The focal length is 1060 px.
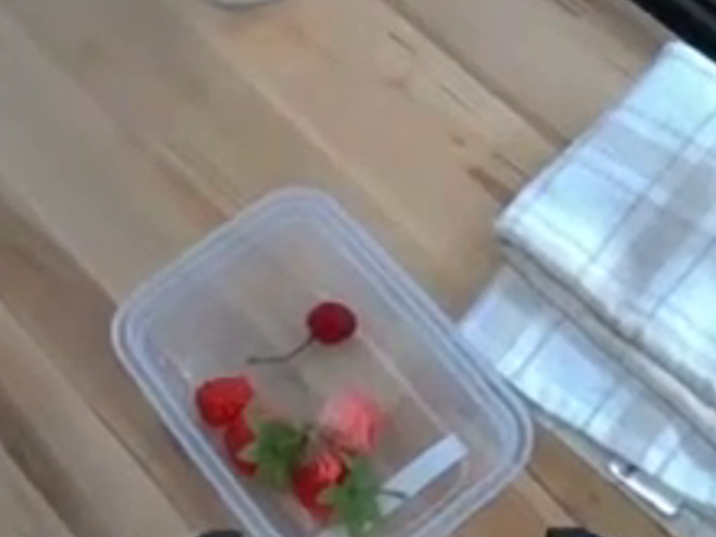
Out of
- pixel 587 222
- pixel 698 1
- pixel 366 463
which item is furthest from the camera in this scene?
pixel 698 1

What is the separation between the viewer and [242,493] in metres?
0.474

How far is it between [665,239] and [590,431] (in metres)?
0.098

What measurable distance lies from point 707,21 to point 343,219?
0.218 metres

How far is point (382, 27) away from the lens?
0.607m

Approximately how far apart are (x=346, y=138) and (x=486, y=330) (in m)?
0.139

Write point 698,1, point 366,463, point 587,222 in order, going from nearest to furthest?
1. point 366,463
2. point 587,222
3. point 698,1

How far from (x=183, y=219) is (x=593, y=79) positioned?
23.0 cm

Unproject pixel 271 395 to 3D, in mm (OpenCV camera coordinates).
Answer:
(-42, 62, 507)

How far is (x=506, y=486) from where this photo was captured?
482 millimetres

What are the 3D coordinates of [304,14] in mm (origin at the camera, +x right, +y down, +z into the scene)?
(-31, -141, 614)

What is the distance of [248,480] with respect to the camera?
0.489 m

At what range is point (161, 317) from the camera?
52.9 centimetres

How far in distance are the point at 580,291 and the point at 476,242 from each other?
67 millimetres

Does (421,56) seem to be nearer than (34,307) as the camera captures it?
No

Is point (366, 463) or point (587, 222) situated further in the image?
point (587, 222)

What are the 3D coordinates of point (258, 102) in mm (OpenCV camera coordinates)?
(-55, -89, 588)

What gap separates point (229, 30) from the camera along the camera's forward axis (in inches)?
24.12

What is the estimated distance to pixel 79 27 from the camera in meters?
0.620

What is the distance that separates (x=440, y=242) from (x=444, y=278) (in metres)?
0.020

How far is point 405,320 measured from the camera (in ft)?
1.713

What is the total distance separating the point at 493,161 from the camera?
0.563 m
